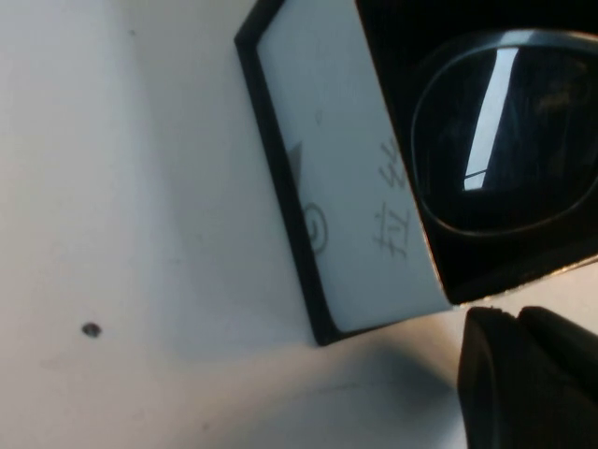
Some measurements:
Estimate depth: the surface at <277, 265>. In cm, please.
11.7 centimeters
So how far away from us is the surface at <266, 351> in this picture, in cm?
11.1 centimeters
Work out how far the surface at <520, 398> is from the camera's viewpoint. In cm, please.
7.3 centimeters
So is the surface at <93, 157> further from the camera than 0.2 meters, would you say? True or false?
false
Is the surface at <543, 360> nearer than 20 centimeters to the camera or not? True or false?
true
